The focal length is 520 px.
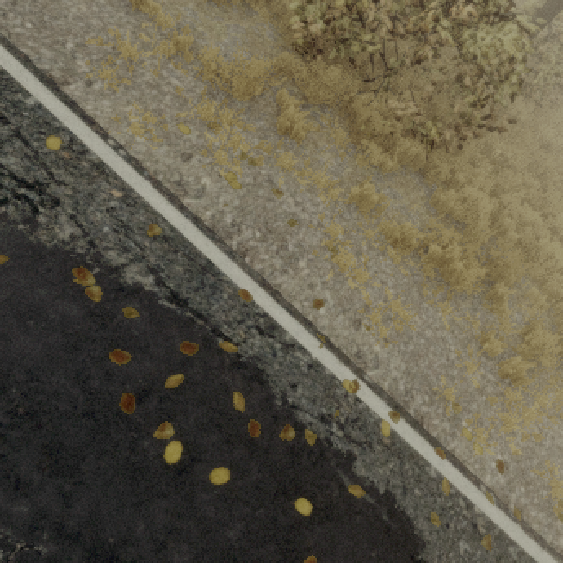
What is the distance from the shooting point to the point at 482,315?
646 cm

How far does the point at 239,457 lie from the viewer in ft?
13.9

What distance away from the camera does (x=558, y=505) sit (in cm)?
560

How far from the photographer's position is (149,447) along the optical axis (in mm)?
4018

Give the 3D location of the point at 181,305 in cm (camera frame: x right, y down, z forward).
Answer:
(-79, 19, 462)

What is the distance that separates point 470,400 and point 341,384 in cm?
181

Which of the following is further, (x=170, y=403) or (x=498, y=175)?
(x=498, y=175)

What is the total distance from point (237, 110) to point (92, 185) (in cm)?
212

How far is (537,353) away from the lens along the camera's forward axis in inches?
245

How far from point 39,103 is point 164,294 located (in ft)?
6.75

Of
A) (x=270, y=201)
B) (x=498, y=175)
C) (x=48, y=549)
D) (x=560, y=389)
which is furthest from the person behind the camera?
(x=498, y=175)

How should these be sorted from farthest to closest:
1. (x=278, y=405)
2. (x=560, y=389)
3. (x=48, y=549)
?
(x=560, y=389) → (x=278, y=405) → (x=48, y=549)

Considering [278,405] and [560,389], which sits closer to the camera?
[278,405]

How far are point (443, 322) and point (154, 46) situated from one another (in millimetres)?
4605

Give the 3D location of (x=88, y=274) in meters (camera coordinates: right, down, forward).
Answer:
(-1.44, -0.07, 4.37)

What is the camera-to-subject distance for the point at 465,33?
592cm

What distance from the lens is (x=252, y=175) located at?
5831 millimetres

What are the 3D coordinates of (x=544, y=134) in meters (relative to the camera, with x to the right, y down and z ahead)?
(5.12, -2.86, 9.29)

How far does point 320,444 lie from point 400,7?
539 cm

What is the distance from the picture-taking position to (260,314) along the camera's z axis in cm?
493

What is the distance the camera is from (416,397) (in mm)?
5440

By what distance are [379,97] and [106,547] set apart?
6.02 m
